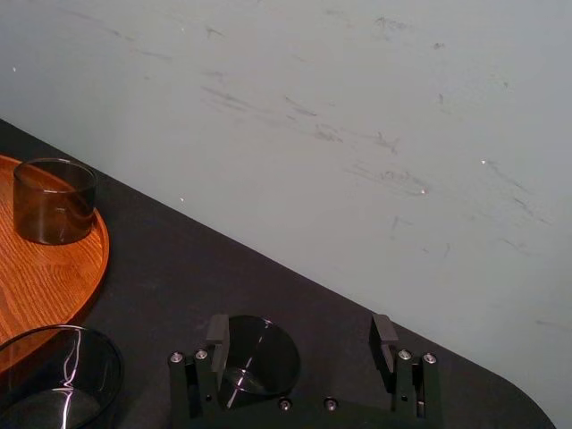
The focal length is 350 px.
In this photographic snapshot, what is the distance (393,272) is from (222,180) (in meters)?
0.24

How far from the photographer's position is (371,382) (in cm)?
32.7

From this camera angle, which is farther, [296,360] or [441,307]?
[441,307]

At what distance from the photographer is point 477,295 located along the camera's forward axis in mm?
399

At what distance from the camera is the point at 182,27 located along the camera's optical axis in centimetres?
39.5

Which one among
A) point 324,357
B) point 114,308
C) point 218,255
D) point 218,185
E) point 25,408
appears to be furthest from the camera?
point 218,185

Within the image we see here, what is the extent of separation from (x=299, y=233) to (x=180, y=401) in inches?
12.12

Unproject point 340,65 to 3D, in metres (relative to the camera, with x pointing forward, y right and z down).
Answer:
(0.361, 0.054, -0.159)

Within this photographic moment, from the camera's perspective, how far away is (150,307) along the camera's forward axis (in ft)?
1.01

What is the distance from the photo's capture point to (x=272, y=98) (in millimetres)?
393

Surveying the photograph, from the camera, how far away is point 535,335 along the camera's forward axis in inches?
15.56

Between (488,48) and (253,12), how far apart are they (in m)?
0.23

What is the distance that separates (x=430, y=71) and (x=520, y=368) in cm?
35.6

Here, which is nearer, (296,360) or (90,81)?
(296,360)

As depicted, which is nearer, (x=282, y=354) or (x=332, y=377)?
(x=282, y=354)

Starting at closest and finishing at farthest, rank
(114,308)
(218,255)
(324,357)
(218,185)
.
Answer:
(114,308) → (324,357) → (218,255) → (218,185)

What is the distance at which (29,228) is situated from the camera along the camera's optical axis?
0.32 m

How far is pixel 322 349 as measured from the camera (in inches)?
13.36

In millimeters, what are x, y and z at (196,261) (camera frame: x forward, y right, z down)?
(388, -101, 46)

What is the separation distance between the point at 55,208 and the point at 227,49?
240 mm

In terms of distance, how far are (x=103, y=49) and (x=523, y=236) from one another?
534 mm

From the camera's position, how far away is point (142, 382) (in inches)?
9.78

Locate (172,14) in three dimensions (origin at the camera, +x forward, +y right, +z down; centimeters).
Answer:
(39.5, -13.1, -23.2)
